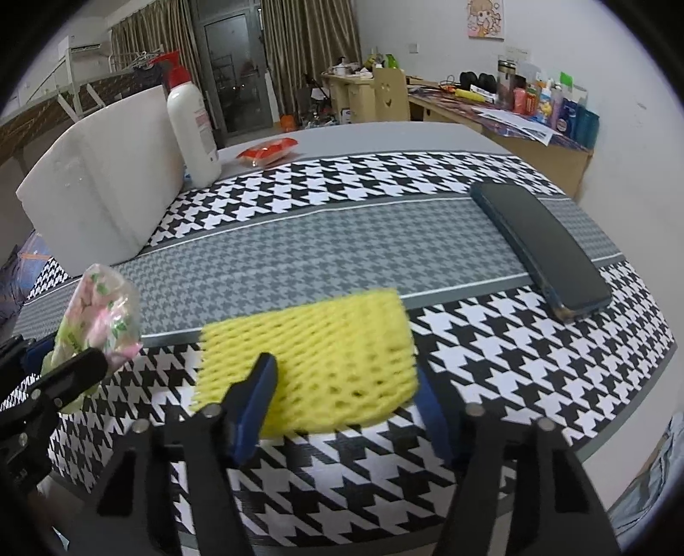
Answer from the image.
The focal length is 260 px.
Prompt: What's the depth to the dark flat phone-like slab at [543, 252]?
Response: around 0.153 m

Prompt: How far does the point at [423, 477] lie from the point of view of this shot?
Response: around 0.089 m

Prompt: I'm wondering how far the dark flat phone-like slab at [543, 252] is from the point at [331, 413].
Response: around 0.182 m

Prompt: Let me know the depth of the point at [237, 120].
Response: around 2.960 m

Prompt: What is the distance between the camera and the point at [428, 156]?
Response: around 0.292 m

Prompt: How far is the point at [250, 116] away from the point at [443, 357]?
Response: around 4.028 m

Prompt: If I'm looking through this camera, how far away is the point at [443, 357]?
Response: around 0.127 m

